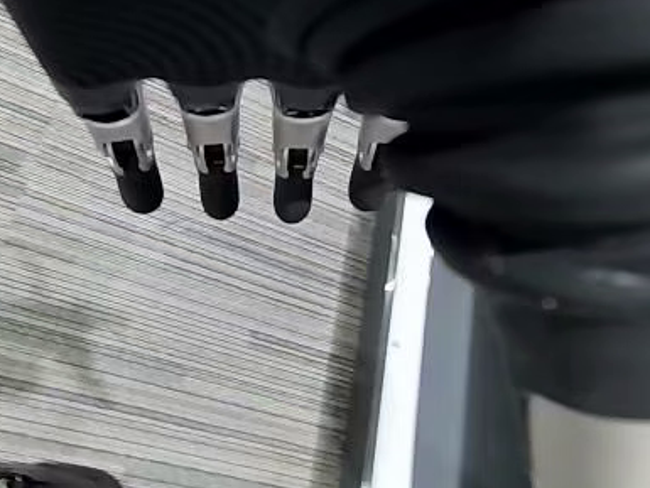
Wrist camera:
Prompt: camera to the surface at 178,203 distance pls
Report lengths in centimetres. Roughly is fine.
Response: 65 cm.

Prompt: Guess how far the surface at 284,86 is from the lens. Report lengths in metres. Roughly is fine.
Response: 0.11 m.

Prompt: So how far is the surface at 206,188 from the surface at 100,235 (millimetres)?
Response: 449 mm.

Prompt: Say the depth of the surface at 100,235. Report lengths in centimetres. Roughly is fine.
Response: 59 cm.

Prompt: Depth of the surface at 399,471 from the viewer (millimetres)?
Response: 525 mm.

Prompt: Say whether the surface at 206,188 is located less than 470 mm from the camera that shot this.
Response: Yes.

